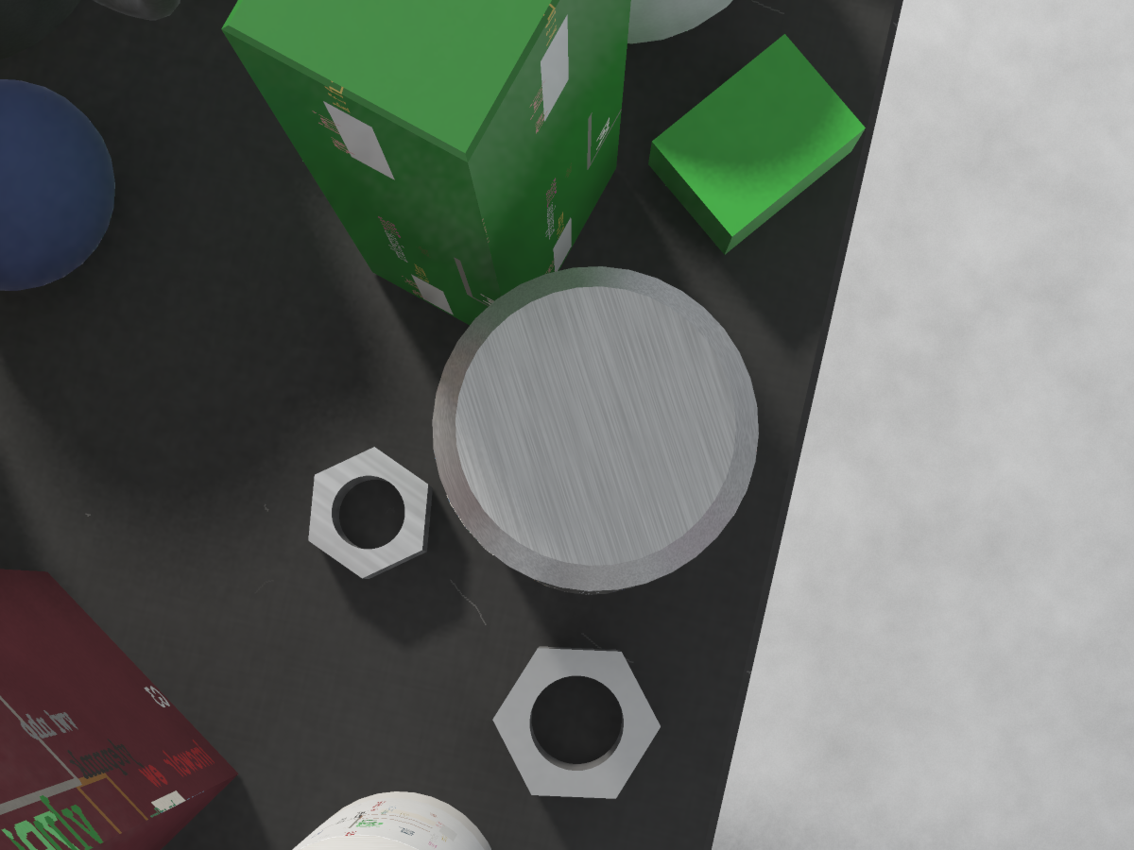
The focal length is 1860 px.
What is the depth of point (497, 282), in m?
0.343
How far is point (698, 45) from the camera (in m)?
0.442
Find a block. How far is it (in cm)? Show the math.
Pixel: (754, 144)
Opposite edges: (681, 203), (827, 84)
Apparent size = √((827 - 681)² + (203 - 84)²) = 188 px
Real size ≈ 4.2 cm
Depth = focal length × real size / apparent size = 1860 × 4.2 / 188 = 41.6 cm
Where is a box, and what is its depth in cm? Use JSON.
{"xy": [447, 127], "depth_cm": 24.9}
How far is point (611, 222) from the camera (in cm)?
43.8
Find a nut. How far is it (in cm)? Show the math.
Pixel: (332, 500)
Opposite edges: (315, 475), (425, 552)
Apparent size = √((425 - 315)² + (552 - 475)²) = 134 px
Real size ≈ 3.0 cm
Depth = focal length × real size / apparent size = 1860 × 3.0 / 134 = 41.6 cm
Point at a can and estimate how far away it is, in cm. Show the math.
Pixel: (595, 429)
Opposite edges: (449, 356), (740, 501)
Apparent size = √((740 - 449)² + (501 - 356)²) = 325 px
Real size ≈ 5.3 cm
Depth = focal length × real size / apparent size = 1860 × 5.3 / 325 = 30.3 cm
